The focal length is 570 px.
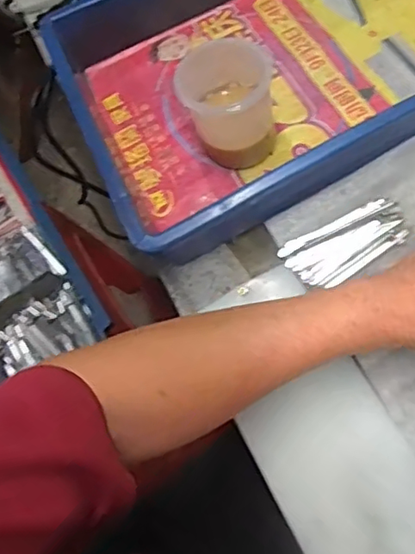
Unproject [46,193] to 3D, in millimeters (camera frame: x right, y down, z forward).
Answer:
(-353, -195, 1313)

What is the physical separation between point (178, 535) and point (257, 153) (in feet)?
1.046

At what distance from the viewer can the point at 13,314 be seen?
1.899 ft

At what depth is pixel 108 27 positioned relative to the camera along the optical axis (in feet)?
1.818

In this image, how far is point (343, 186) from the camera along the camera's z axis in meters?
0.468

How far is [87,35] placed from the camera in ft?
1.806

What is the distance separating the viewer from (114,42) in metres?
0.569

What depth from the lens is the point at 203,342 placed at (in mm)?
352

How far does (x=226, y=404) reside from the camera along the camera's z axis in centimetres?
35.9

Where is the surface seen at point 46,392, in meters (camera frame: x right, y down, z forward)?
(-0.080, 0.055, 0.321)

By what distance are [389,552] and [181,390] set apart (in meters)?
0.166

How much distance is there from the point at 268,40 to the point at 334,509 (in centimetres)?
41.5

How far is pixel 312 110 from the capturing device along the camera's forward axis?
0.505 meters

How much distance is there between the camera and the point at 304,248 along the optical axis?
0.454 m

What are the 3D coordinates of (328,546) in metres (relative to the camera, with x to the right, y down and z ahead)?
(0.078, 0.163, 0.379)
